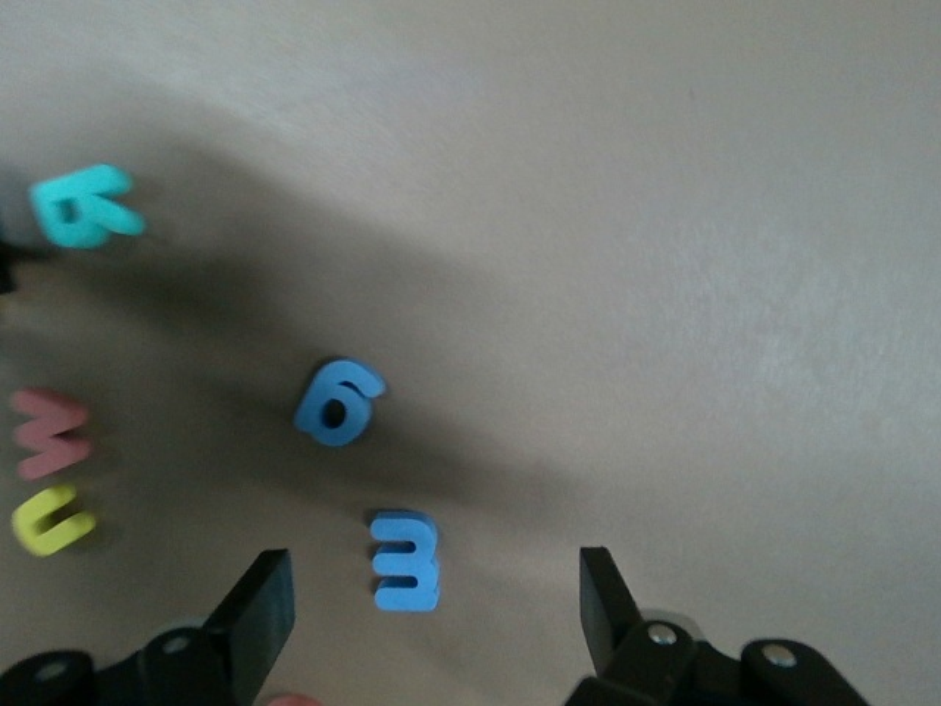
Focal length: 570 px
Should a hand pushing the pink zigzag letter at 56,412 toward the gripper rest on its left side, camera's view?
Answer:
yes
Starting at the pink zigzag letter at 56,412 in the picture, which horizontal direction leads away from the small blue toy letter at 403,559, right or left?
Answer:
left
